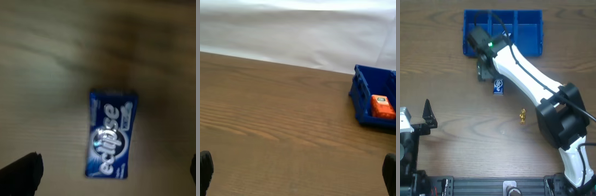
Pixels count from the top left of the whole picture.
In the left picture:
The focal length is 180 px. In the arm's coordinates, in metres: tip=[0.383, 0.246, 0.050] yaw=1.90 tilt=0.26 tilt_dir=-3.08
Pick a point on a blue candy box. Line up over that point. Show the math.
Blue candy box: at (110, 133)
Where the gripper would land: (116, 126)
Gap right in the picture: about -0.004 m
Gap up in the picture: about -0.005 m
Picture right, in the arm's axes = (cos(yaw), sin(yaw)) = (cos(1.90), sin(1.90)) = (-0.323, 0.946)
Picture up, in the arm's axes = (-sin(yaw), cos(yaw)) = (-0.946, -0.323)
Move = gap right * picture right + gap up * picture up = -0.004 * (-0.323, 0.946) + (-0.005) * (-0.946, -0.323) = (0.006, -0.002) m
New position = tip + move = (0.383, 0.246) + (0.006, -0.002) = (0.389, 0.244) m
Length of the move = sqrt(0.006^2 + (-0.002)^2) = 0.006 m
Lined up to begin with (within 0.02 m)? 0.006 < 0.02, so yes
